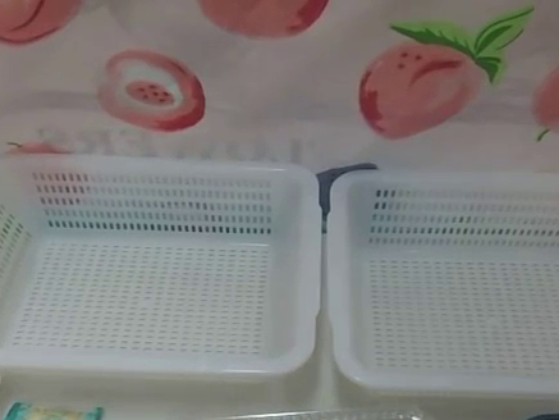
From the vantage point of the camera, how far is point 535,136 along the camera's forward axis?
600 millimetres

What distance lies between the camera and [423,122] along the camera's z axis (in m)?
0.583

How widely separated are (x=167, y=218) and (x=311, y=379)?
26.2 cm

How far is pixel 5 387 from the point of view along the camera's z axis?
1.817ft

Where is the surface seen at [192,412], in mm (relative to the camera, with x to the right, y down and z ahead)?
(-82, 208, 549)

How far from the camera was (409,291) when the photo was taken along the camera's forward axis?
64.6cm

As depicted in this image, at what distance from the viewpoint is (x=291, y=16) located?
507 millimetres

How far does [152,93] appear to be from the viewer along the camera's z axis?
1.908ft

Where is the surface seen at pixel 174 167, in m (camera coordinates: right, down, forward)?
(-0.111, -0.048, 0.669)

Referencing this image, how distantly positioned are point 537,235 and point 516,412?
23.5cm

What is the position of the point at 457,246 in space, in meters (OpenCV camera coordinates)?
(0.197, 0.045, 0.680)

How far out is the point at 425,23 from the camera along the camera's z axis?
1.630ft

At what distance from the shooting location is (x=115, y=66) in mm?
558

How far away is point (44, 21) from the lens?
50.6 centimetres
